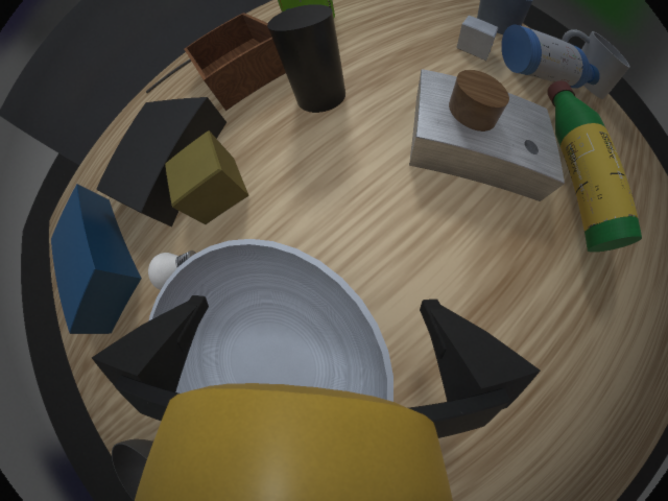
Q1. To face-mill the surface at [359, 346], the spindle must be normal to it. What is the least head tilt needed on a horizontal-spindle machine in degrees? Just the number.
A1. 38

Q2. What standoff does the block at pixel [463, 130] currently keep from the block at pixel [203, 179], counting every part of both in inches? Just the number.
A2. 4.9

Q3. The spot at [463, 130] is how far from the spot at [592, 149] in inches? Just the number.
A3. 4.8

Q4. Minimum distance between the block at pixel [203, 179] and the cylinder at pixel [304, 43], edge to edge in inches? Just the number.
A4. 2.9

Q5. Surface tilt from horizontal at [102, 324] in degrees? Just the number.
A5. 90

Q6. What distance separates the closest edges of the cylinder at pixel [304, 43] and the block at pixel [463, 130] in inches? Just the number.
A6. 2.5

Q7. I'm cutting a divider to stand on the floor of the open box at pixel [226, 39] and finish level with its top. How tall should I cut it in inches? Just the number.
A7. 1.7

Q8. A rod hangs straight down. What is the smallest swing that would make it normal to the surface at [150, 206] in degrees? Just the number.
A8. 89

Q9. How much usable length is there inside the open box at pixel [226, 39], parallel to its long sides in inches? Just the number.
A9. 4.7

